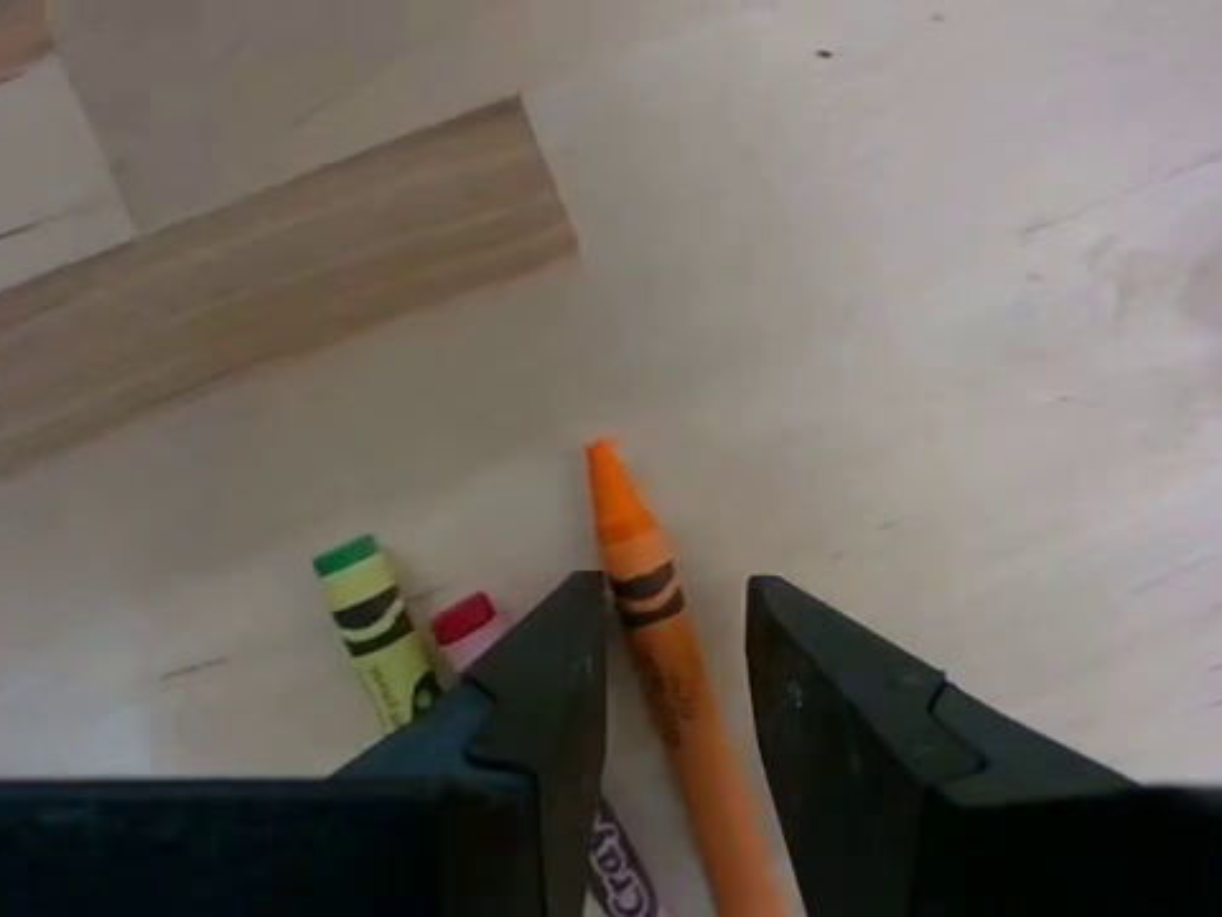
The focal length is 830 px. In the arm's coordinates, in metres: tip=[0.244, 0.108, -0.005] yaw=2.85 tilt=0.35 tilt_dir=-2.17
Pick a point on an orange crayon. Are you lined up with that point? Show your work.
Orange crayon: at (650, 612)
Where the gripper would land: (681, 609)
Error right in the picture ≈ -0.004 m
Error up in the picture ≈ 0.000 m
Picture right, in the arm's axes = (cos(yaw), sin(yaw)) = (cos(2.85), sin(2.85)) = (-0.958, 0.287)
Picture up, in the arm's axes = (-sin(yaw), cos(yaw)) = (-0.287, -0.958)
Move = error right · picture right + error up · picture up = -0.004 · (-0.958, 0.287) + 0.000 · (-0.287, -0.958) = (0.004, -0.001) m
Target = tip + move = (0.244, 0.108) + (0.004, -0.001) = (0.248, 0.107) m
Length of the move = √(0.004² + (-0.001)²) = 0.004 m
Lined up (within 0.02 m)? 0.004 < 0.02, so yes
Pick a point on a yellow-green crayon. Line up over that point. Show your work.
Yellow-green crayon: at (370, 625)
Where the gripper would land: (681, 609)
Error right in the picture ≈ -0.041 m
Error up in the picture ≈ -0.001 m
Picture right, in the arm's axes = (cos(yaw), sin(yaw)) = (cos(2.85), sin(2.85)) = (-0.958, 0.287)
Picture up, in the arm's axes = (-sin(yaw), cos(yaw)) = (-0.287, -0.958)
Move = error right · picture right + error up · picture up = -0.041 · (-0.958, 0.287) + (-0.001) · (-0.287, -0.958) = (0.040, -0.011) m
Target = tip + move = (0.244, 0.108) + (0.040, -0.011) = (0.284, 0.097) m
Length of the move = √(0.040² + (-0.011)²) = 0.041 m
Lined up before moving (within 0.02 m)? 0.041 ≥ 0.02, so no
